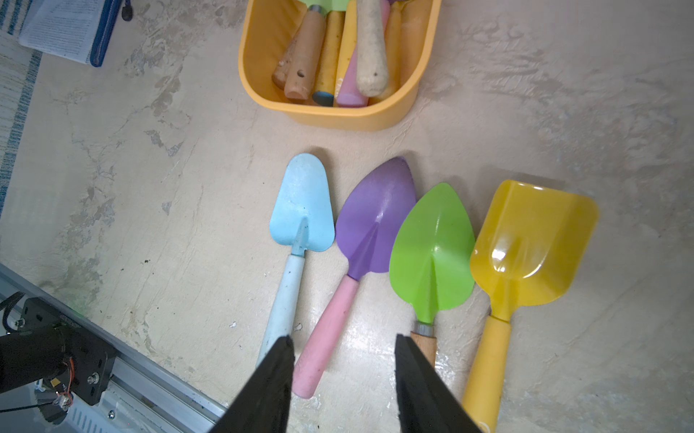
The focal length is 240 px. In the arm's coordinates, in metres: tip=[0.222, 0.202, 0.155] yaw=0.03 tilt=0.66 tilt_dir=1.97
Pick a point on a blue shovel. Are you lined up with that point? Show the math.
Blue shovel: at (302, 202)
Spot straight below the gripper: (384, 293)
Offset right in the image ≈ -0.084 m
Offset up in the image ≈ 0.086 m
Image right, in the arm's axes = (cos(yaw), sin(yaw)) = (cos(0.03), sin(0.03)) = (1.000, 0.030)
Image up, in the arm's axes = (-sin(yaw), cos(yaw)) = (-0.030, 1.000)
Move = offset right * image right + offset up * image up = -0.084 * (1.000, 0.030) + 0.086 * (-0.030, 1.000) = (-0.087, 0.083) m
Goal = tip + move = (0.222, 0.202) + (-0.087, 0.083) = (0.135, 0.285) m
Length of the move = sqrt((-0.087)^2 + 0.083^2) = 0.120 m
Lined up (within 0.02 m)? 0.120 >= 0.02, so no
